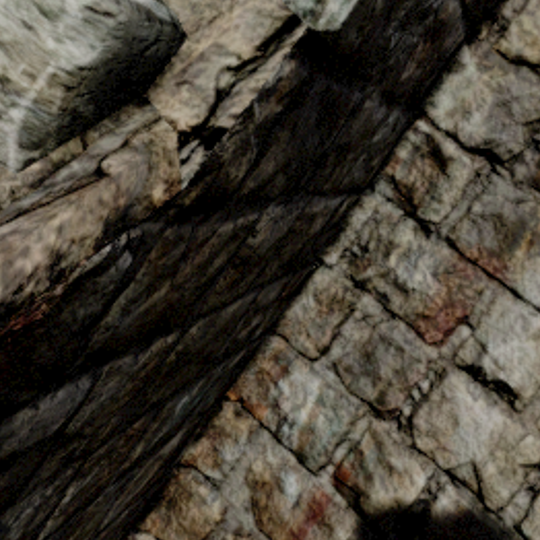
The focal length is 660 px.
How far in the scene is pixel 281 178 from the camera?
175cm

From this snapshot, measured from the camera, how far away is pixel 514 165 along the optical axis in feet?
9.35

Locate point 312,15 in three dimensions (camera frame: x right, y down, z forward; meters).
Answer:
(0.08, -0.48, 1.18)

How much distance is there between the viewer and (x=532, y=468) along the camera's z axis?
3.04 meters

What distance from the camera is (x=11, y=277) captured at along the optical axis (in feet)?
3.39

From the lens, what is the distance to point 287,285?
2.91 meters

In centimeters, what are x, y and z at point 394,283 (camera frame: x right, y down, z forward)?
(57, 4, 311)

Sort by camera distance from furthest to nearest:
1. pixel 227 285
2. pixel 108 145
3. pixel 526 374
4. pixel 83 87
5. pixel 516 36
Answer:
pixel 526 374
pixel 516 36
pixel 227 285
pixel 108 145
pixel 83 87

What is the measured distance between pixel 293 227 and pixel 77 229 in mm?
1237

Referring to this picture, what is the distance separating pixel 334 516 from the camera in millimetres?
3383

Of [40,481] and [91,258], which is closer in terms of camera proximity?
[91,258]

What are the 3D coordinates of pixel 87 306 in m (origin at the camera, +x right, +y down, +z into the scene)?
(-0.33, 0.06, 1.25)

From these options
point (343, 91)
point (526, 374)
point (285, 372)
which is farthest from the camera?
point (285, 372)

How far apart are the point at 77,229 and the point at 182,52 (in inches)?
16.3

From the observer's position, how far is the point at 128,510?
10.5 ft

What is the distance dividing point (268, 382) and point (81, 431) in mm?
1711

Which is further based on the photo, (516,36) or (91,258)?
(516,36)

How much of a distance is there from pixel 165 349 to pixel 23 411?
61 centimetres

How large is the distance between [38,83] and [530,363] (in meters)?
2.52

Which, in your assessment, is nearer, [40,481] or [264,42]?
[264,42]

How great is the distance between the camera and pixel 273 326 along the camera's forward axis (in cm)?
328

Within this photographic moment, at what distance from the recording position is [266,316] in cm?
298

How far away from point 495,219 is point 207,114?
6.64ft
